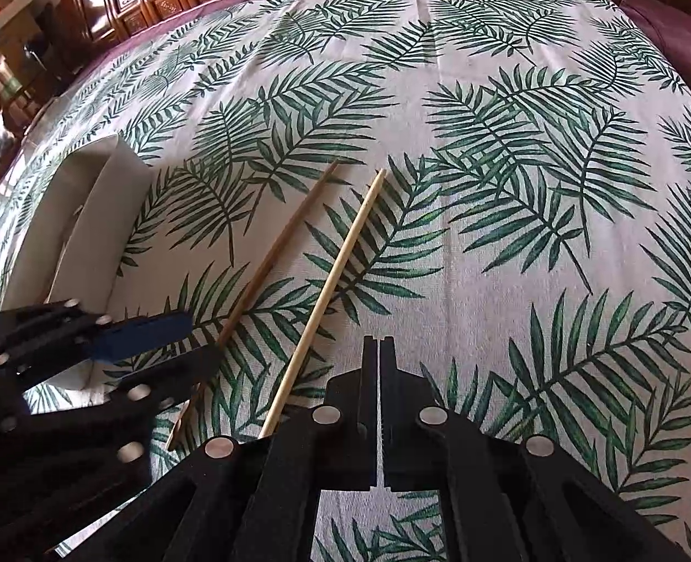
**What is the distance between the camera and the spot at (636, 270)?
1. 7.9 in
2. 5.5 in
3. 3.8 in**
2

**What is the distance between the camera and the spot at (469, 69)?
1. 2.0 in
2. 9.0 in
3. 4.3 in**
2

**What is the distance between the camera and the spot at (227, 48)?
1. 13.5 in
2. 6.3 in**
1

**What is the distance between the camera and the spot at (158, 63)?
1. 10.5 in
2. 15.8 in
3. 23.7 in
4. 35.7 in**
2

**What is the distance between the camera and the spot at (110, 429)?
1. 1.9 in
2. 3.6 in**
2

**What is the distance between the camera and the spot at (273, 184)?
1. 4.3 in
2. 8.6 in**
2

